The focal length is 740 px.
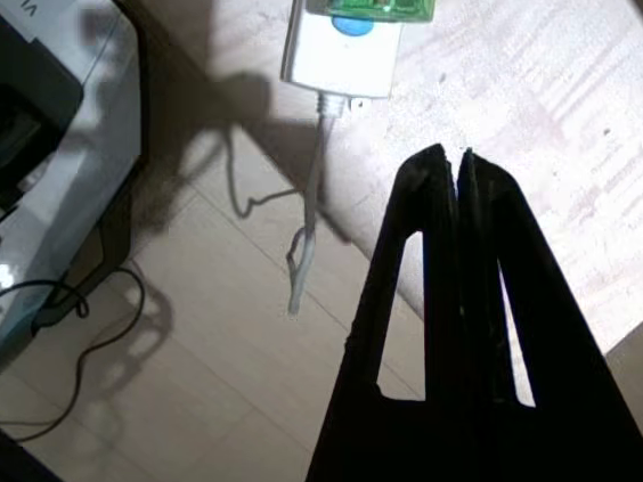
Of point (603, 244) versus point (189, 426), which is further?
point (189, 426)

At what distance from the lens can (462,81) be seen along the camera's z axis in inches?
16.44

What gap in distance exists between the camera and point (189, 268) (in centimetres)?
122.8

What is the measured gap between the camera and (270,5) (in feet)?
1.289

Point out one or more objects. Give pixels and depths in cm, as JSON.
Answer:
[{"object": "power strip", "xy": [343, 65], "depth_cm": 38.3}]

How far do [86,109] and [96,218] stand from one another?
0.444 feet

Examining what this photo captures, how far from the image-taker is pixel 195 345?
50.05 inches

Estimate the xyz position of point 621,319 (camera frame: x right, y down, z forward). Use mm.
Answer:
(198, 52, 476)

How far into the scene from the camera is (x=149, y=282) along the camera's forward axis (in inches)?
48.46

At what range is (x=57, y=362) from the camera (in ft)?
4.131

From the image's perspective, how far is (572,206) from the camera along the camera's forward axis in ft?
1.475

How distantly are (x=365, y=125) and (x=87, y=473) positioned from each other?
1.097 metres

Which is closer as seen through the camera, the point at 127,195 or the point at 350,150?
the point at 350,150

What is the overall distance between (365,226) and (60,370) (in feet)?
3.168

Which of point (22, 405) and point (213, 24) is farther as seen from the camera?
point (22, 405)

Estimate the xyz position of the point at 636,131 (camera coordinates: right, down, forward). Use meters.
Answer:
(0.192, -0.067, 0.434)

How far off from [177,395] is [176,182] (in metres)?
0.371

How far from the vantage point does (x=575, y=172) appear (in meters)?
0.441
